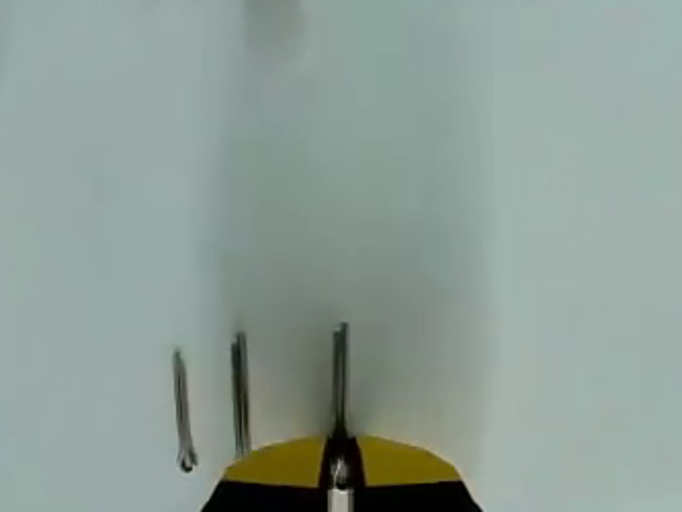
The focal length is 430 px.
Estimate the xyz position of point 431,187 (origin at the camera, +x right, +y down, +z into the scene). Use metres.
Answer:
(0.027, -0.021, 0.128)

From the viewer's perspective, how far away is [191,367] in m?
0.12

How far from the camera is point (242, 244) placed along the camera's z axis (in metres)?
0.13

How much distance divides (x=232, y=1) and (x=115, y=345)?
128mm

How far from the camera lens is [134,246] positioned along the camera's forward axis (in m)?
0.13

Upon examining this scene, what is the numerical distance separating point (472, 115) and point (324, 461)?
11.0cm

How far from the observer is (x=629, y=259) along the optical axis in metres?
0.13

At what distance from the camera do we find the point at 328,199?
0.13 m

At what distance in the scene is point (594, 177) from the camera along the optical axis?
128mm

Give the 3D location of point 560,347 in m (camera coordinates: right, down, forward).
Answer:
(0.070, 0.029, 0.124)

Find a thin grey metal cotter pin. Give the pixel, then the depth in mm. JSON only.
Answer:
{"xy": [336, 384], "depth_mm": 123}

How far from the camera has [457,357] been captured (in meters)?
0.12

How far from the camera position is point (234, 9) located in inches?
5.30

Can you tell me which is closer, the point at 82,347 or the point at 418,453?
the point at 418,453

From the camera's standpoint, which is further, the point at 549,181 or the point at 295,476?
the point at 549,181

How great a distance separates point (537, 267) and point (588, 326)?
28 mm

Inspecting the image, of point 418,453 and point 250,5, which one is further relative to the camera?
point 250,5

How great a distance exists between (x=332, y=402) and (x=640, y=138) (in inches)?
5.65
